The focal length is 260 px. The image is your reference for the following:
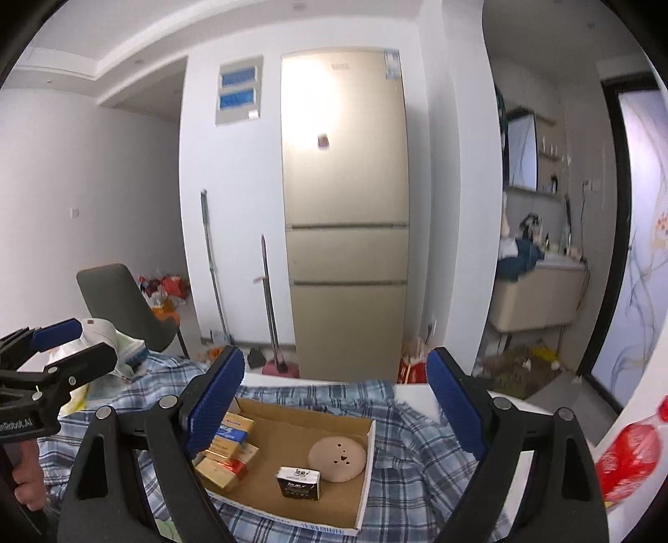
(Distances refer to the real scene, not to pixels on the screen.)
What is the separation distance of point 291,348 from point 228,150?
1.466m

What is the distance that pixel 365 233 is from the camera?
3.423ft

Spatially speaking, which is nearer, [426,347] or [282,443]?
[282,443]

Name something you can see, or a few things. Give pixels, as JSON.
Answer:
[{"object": "red bag", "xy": [626, 455]}]

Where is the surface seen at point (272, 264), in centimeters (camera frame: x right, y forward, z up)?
(-39.4, 165.7, 9.7)

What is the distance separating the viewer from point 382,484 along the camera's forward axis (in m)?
0.264

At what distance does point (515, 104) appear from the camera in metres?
1.164

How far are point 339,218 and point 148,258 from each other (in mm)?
2806

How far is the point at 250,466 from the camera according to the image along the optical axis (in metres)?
0.285

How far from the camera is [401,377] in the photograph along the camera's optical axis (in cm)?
129.2

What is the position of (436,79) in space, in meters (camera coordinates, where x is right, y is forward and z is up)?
(0.587, 1.041, 1.135)

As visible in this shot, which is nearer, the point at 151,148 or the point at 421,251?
the point at 421,251

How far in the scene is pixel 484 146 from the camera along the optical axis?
36.92 inches

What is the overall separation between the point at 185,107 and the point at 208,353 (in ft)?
6.149

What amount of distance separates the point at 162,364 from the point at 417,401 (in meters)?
0.529

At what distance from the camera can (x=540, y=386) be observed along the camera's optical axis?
1.197m

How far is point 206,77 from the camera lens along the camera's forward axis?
4.122ft

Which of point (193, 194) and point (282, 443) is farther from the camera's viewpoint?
point (193, 194)
